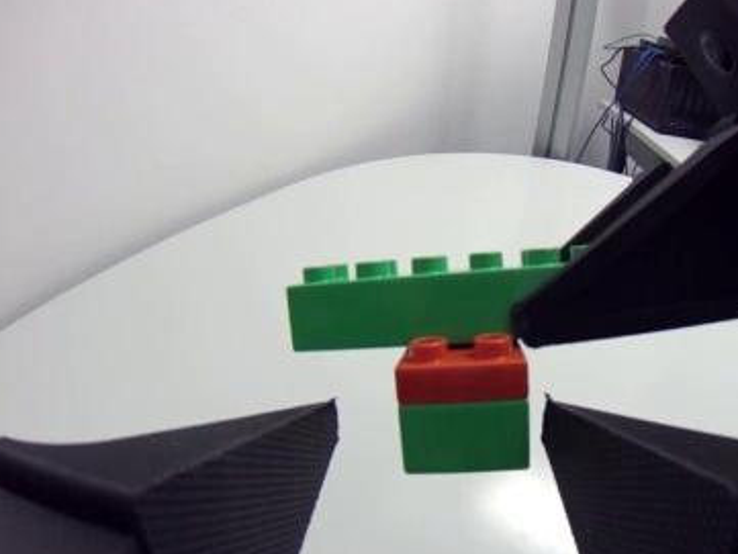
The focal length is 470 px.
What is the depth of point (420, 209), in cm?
61.9
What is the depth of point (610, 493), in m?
0.08
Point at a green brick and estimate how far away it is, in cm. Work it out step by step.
Position in the image: (469, 436)
Edge pixels: (402, 439), (528, 435)
Size in pixels = √((528 − 402)² + (439 − 435)²) = 126 px
True size ≈ 3.0 cm
Distance = focal length × true size / size in pixels = 470 × 3.0 / 126 = 11.2 cm
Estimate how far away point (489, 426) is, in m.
0.10
